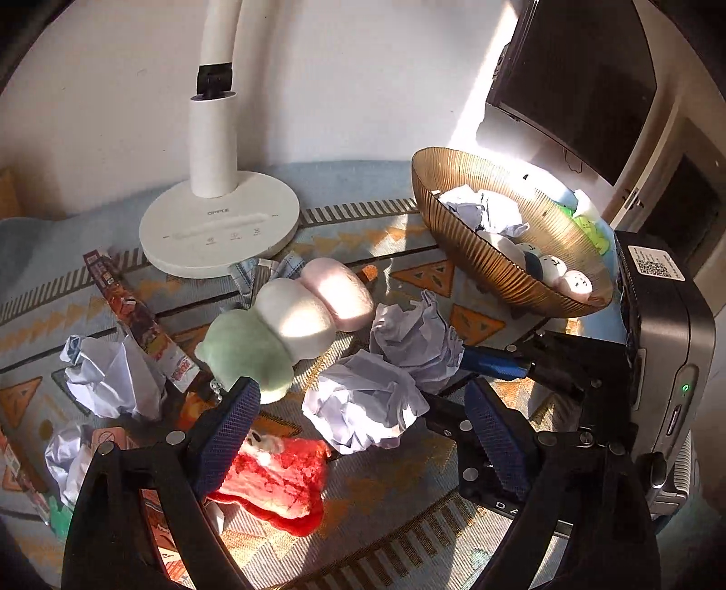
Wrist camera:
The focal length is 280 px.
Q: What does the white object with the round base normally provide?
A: Light
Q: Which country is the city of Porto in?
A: Porto is in Portugal.
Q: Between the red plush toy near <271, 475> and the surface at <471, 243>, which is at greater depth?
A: surface at <471, 243>
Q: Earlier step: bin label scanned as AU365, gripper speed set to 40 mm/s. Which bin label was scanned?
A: The scanned bin label was AU365.
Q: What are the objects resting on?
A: They are on a patterned cloth with stripes and orange triangles.
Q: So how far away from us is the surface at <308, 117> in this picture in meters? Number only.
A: 0.281
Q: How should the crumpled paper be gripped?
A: Lightly, with a gentle squeeze.
